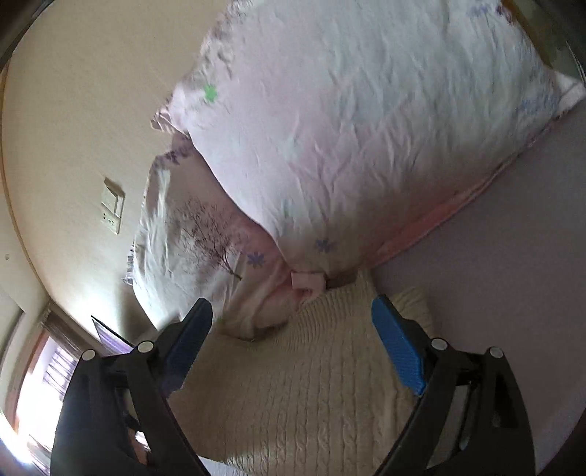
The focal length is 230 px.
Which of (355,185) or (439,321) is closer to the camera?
(439,321)

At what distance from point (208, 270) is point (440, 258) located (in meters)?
0.320

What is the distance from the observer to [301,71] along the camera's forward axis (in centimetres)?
16.4

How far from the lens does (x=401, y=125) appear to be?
0.164 metres

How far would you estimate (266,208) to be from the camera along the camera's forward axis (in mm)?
274

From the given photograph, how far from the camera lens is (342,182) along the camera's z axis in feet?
0.708

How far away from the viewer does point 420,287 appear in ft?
0.576

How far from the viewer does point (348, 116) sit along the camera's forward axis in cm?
17.4

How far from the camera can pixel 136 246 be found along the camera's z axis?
35.0 cm

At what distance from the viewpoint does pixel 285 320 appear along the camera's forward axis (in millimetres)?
322

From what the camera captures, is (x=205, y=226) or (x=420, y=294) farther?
(x=205, y=226)

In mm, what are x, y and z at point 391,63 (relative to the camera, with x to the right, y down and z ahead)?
(79, -144, 132)

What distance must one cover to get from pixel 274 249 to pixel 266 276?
4.4 centimetres

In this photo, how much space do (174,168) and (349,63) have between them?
10.72 inches

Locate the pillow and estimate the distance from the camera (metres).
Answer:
(366, 128), 0.176 metres

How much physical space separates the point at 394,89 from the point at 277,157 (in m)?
0.136

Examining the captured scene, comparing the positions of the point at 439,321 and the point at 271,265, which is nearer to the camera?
the point at 439,321

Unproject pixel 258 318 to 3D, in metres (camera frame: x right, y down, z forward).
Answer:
(-0.061, 0.129, 0.344)

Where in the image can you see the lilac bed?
(513, 264)
